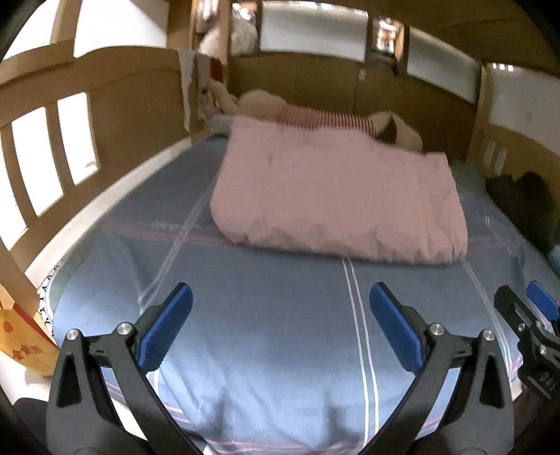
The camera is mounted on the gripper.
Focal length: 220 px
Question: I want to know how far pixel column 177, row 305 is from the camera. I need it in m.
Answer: 0.090 metres

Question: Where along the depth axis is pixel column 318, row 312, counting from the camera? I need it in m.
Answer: 0.288 metres

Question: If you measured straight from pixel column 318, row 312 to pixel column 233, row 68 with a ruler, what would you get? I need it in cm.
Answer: 141.6 centimetres

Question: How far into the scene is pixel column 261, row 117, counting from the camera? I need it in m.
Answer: 0.987 metres

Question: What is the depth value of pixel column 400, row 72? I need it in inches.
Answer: 40.3 inches

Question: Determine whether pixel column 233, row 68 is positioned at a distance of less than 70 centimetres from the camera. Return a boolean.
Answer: false

